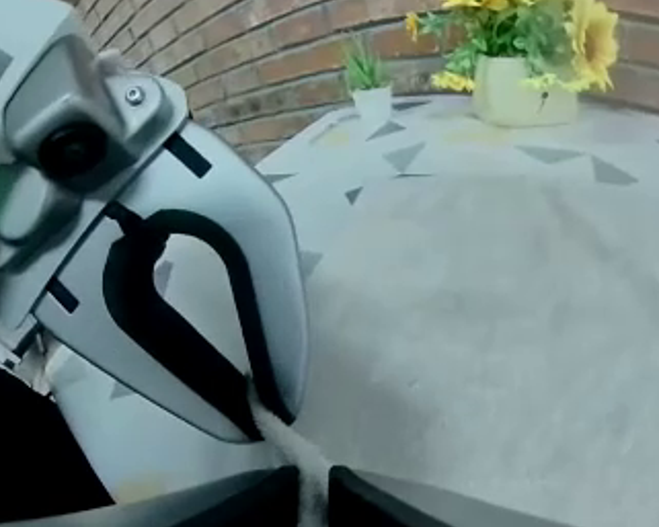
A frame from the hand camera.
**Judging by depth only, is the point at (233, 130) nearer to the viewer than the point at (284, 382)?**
Nope.

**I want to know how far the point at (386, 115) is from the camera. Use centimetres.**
44.2 centimetres.

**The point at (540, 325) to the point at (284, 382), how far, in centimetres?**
12.9 centimetres.

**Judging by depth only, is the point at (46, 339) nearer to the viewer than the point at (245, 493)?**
Nope.

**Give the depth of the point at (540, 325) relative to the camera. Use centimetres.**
13.8 centimetres.

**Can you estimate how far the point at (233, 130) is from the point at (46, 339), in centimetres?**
176.7 centimetres.

